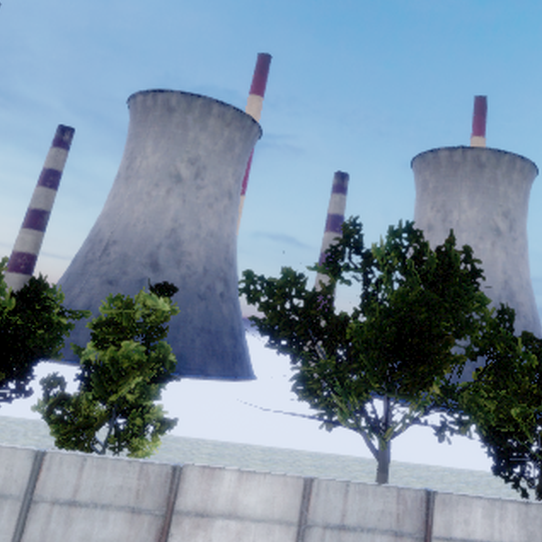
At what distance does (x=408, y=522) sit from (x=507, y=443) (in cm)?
731

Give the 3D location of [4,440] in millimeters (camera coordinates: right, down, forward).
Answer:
(-13064, 8124, 32780)

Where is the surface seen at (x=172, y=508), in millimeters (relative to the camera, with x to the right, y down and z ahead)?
(-1893, 4919, 13491)

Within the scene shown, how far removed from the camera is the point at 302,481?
1368cm

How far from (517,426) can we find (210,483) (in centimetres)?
1078

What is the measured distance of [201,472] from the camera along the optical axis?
13719mm

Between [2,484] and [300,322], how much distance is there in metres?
8.77

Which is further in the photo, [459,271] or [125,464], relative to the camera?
[459,271]

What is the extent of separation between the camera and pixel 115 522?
1354 cm

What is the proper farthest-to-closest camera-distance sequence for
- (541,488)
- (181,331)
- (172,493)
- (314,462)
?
1. (181,331)
2. (314,462)
3. (541,488)
4. (172,493)

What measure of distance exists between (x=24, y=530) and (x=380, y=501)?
24.7 ft

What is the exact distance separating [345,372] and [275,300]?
3292mm

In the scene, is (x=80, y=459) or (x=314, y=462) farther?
(x=314, y=462)

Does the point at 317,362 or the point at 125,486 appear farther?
the point at 317,362

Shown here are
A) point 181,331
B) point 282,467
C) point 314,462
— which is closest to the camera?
point 282,467

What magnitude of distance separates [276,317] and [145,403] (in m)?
5.48

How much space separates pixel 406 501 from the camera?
13612 mm

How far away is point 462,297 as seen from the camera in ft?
56.6

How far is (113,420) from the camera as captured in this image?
19.2 metres

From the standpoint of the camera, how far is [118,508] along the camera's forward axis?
13.6 m

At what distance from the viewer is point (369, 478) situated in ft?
108

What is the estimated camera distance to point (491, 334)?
676 inches

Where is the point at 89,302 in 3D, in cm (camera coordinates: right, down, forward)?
(-2481, 357, 8560)
